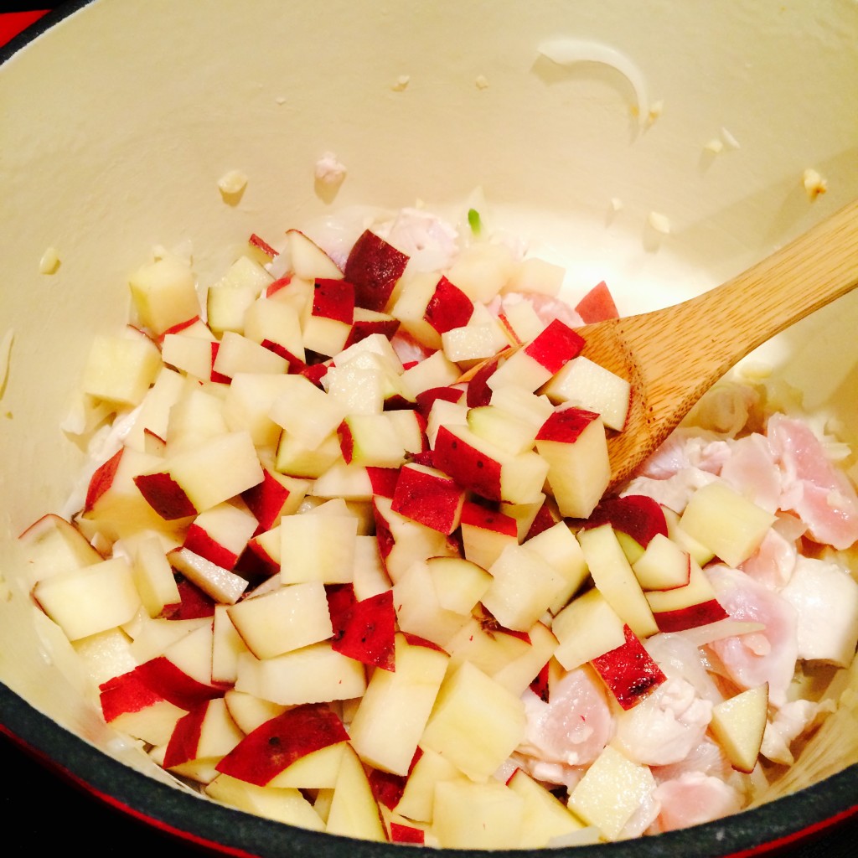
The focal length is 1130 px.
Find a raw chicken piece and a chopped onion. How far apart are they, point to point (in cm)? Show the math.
Raw chicken piece: at (756, 646), depth ≈ 26.4 cm
Chopped onion: at (602, 58), depth ≈ 30.2 cm
Gap in the image plane ≈ 15.3 cm
Depth gap = 30.2 - 26.4 = 3.8 cm
Straight-line distance = sqrt(gap in the image plane^2 + depth gap^2) = sqrt(15.3^2 + 3.8^2) = 15.8 cm
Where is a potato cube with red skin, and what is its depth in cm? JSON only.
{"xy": [282, 743], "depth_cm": 23.7}
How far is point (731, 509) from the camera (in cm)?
27.5
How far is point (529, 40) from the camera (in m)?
0.30
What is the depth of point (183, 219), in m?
0.31
